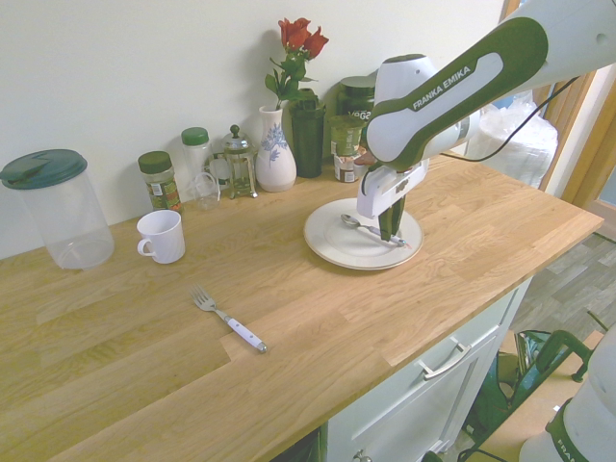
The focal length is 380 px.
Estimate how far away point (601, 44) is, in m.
0.348
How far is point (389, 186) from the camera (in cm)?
68.5
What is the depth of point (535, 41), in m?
0.360
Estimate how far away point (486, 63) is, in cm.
39.4
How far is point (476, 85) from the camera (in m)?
0.408
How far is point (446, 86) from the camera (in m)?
0.433
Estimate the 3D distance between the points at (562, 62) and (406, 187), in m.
0.379
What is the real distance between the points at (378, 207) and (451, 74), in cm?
28.9
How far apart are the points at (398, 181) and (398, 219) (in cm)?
10.5
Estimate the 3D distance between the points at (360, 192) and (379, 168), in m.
0.052
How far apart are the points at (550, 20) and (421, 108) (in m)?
0.148
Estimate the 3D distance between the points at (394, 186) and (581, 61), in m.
0.355
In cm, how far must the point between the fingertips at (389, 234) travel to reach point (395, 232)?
1.3
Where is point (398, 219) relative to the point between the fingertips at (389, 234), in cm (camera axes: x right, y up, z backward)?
1.6, 3.0, 1.9
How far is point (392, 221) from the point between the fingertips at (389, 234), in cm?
4.7
